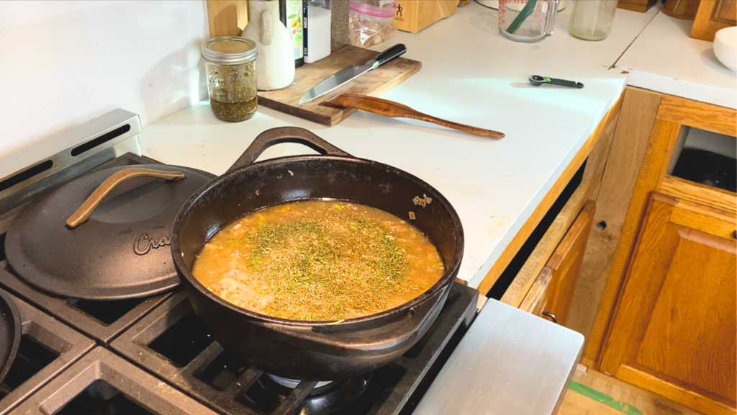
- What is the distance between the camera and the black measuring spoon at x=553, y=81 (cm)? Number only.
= 153.0
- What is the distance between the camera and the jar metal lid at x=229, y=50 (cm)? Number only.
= 136.1
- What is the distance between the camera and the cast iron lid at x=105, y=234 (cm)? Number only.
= 104.5
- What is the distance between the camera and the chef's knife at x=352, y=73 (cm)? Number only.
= 152.0
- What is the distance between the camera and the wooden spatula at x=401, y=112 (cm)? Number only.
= 138.0
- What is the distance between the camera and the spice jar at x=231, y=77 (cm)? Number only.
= 135.2
